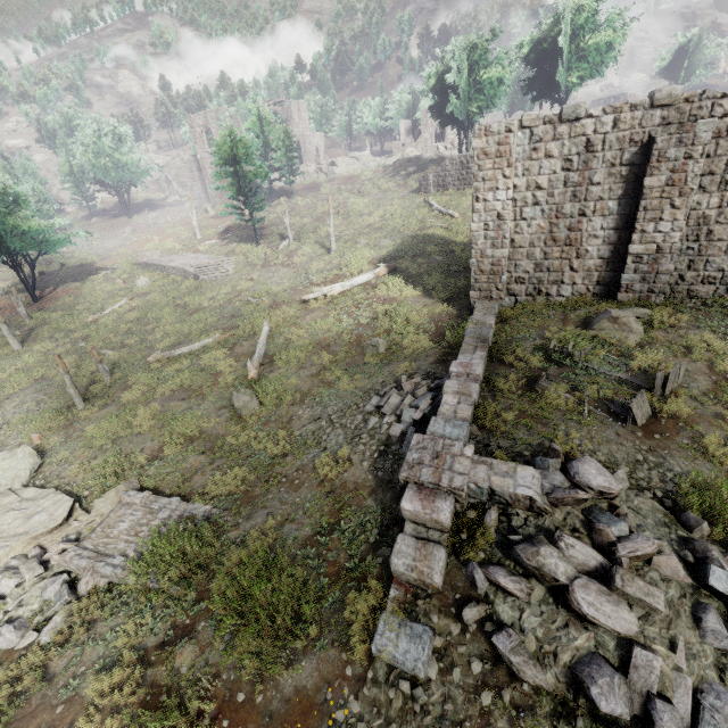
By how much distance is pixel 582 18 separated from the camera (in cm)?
3144

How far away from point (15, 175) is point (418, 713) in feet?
296

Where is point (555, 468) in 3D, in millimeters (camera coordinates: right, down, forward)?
(3766, 2045, 7152)

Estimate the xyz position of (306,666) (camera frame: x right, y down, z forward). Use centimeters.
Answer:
(-91, 480, 578)

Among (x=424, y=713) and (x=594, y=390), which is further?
(x=594, y=390)

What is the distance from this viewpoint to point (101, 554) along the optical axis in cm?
821

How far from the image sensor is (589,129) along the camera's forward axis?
36.6 feet

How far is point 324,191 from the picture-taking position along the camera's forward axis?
144 ft

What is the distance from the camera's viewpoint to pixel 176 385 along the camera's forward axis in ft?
48.6

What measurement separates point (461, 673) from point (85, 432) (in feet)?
46.0

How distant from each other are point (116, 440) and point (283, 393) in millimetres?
6153

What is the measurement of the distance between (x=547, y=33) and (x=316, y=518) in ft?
149

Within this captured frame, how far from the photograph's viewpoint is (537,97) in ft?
116

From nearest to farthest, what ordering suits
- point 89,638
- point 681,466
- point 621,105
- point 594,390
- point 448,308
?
point 89,638 < point 681,466 < point 594,390 < point 621,105 < point 448,308

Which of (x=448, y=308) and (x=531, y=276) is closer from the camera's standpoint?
(x=531, y=276)

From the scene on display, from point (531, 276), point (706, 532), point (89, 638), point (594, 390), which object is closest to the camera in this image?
point (706, 532)

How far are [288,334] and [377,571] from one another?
1156 centimetres

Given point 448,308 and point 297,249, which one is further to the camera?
point 297,249

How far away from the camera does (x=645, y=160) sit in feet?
36.2

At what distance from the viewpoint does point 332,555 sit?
7.17 meters

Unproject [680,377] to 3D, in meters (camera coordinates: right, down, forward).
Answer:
(7.74, 0.32, 8.90)

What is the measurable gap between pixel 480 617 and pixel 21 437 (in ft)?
56.5

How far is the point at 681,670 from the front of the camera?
4.81m
